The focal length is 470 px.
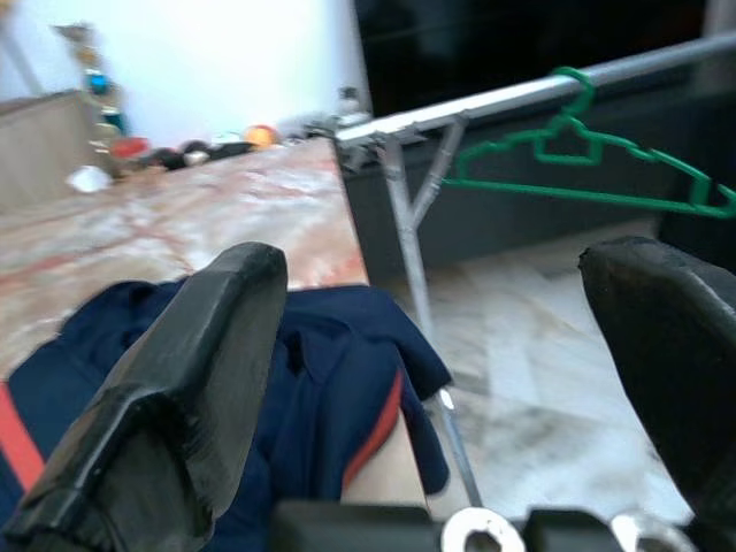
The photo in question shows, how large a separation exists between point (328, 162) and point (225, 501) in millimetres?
693

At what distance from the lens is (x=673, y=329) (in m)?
0.072

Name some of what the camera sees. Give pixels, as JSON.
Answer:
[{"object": "rail", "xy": [516, 99]}, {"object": "green hanger", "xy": [597, 154]}]

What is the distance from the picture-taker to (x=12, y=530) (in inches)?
1.94

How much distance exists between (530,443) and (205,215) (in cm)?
88.6

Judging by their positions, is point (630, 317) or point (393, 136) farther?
point (393, 136)

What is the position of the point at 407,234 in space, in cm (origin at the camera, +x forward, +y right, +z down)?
(64.3, 5.3, -4.9)

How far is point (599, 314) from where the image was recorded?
0.095 metres

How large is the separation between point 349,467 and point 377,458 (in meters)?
0.015

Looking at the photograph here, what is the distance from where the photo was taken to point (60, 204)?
32.99 inches

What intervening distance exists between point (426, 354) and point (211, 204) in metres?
0.442

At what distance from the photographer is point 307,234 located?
1.648 ft

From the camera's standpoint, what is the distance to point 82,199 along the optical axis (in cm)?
83.8

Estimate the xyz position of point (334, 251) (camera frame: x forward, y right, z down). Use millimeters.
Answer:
(455, -35, -17)

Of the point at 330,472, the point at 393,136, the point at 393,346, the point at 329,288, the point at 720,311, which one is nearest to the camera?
the point at 720,311

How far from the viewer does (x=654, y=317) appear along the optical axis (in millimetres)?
77

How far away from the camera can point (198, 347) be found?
6.2 centimetres

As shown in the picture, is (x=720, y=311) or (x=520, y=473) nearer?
(x=720, y=311)
